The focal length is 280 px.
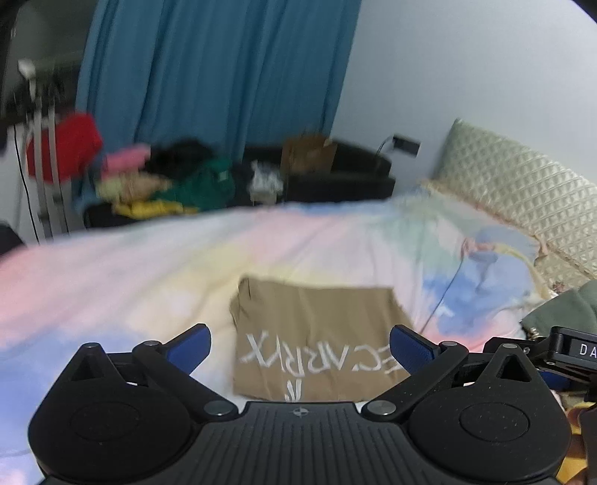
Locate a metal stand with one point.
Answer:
(54, 156)

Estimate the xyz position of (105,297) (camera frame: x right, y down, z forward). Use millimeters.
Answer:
(-296, 59, 342)

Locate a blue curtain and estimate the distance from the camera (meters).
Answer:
[216, 75], 1.290 meters

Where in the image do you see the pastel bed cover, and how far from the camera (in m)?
(130,269), 0.406 m

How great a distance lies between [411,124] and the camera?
4.557ft

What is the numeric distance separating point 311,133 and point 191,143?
933mm

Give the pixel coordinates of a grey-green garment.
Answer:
[563,309]

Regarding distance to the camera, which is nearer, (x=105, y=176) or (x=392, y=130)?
(x=105, y=176)

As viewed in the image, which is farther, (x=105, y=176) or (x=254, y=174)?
(x=254, y=174)

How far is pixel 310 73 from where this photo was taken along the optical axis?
1628 millimetres

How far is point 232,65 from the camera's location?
1.305m

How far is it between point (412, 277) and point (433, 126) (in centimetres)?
116.9

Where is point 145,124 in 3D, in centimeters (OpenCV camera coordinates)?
(-83.1, -72.5, 119.2)

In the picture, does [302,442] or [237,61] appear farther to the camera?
[237,61]

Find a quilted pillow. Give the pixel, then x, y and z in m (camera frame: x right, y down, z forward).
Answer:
(522, 190), at (0.899, -0.276, 0.822)

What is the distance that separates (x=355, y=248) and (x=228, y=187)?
744 millimetres

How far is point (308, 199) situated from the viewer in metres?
1.177

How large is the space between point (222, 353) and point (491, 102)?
4.868 feet

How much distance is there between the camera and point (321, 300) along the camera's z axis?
1.324 feet

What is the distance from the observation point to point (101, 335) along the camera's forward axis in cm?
28.6

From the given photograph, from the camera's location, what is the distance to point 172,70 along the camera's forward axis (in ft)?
3.692

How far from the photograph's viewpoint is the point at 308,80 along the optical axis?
1648mm
